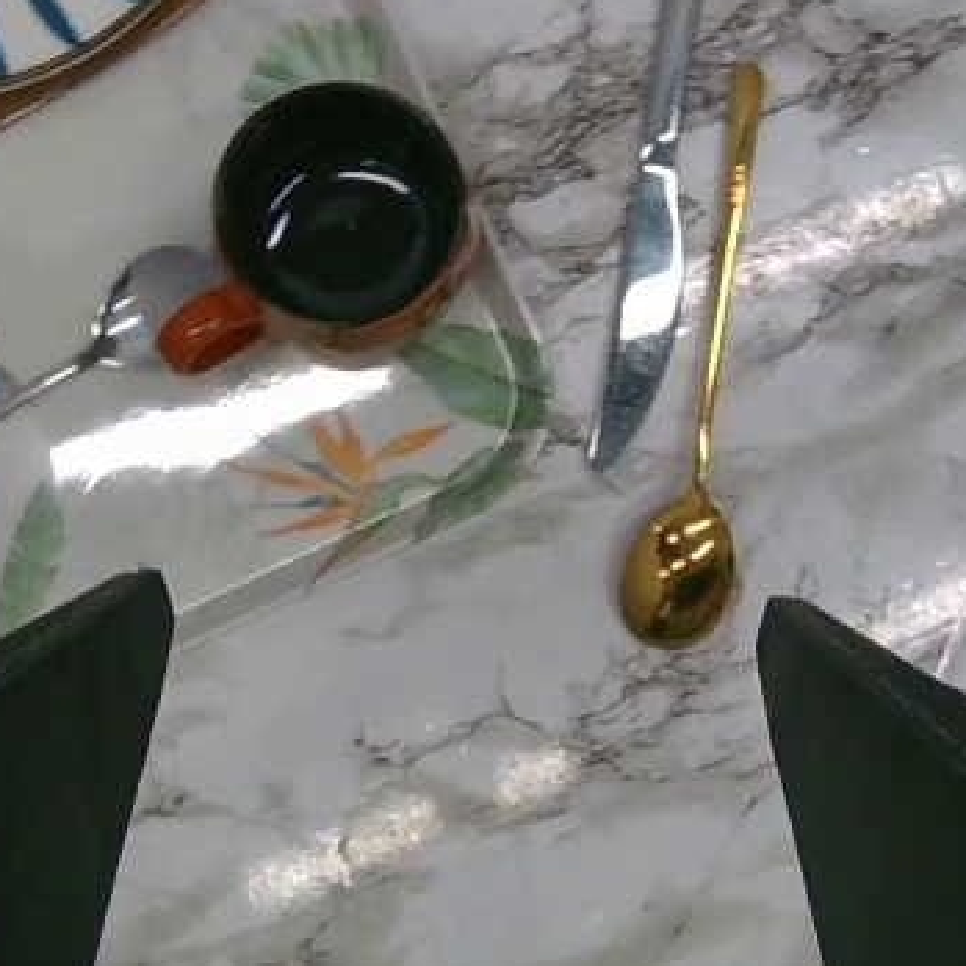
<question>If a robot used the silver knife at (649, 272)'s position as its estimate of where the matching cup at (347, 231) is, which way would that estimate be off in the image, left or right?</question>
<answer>Right</answer>
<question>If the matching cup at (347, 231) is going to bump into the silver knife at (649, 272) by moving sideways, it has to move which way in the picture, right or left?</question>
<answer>Right</answer>
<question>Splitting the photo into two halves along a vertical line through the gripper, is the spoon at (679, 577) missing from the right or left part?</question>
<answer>Left</answer>
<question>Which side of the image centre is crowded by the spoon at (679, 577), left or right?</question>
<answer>Right</answer>
